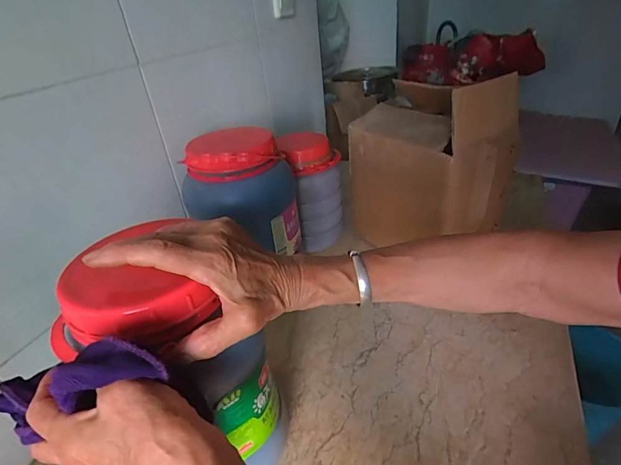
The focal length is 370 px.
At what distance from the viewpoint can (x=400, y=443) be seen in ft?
1.404

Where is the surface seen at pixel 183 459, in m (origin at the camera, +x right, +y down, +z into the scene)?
(-0.068, 0.121, 0.198)

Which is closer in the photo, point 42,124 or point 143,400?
point 143,400

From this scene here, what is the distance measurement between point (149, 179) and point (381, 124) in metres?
0.401

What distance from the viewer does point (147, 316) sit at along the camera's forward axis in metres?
0.261

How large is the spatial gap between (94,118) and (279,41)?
0.528m

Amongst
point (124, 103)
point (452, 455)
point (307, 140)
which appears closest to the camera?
point (452, 455)

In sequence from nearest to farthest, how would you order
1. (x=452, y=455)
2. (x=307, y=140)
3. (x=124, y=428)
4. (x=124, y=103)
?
(x=124, y=428)
(x=452, y=455)
(x=124, y=103)
(x=307, y=140)

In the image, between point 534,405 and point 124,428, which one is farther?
point 534,405

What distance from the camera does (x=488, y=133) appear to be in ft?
1.820

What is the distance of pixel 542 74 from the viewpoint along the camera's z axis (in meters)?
1.979

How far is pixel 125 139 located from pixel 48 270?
0.652ft

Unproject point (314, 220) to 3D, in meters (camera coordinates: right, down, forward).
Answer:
(0.008, -0.023, 0.704)

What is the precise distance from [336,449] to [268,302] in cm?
25.9

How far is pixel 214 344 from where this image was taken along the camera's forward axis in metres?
0.256

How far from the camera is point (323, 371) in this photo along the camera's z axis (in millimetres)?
523

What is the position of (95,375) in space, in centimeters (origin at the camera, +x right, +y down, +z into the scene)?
(-11.8, 7.9, 20.4)

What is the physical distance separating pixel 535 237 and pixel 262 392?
0.277 meters

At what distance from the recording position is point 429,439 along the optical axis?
42.9 centimetres

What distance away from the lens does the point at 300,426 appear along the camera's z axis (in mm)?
455

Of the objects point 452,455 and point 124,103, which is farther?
point 124,103

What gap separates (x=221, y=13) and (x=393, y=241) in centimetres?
70.5

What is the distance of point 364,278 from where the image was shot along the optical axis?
0.314 m
